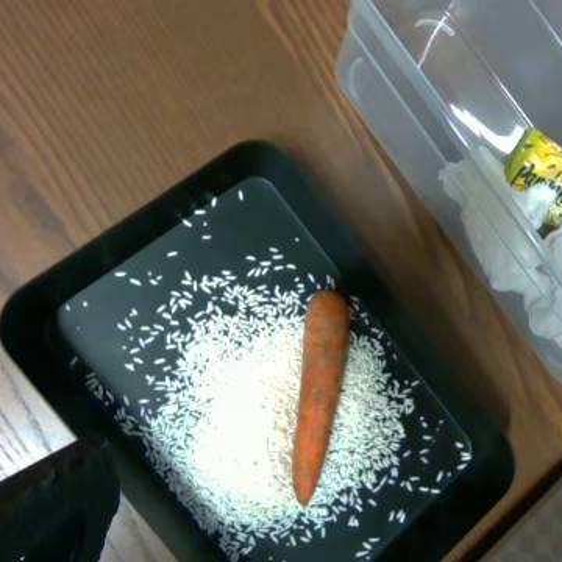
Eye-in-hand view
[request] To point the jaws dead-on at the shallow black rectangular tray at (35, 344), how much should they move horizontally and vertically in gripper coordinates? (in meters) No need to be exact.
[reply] left: 0.18, down: 0.09
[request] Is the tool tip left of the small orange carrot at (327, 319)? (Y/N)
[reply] N
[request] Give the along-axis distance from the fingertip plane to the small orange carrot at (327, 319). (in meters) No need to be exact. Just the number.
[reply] 0.20
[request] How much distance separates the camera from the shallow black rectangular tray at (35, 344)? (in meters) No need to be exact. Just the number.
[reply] 0.29
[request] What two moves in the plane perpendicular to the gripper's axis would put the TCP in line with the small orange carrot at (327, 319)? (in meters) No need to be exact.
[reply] left: 0.02, down: 0.08
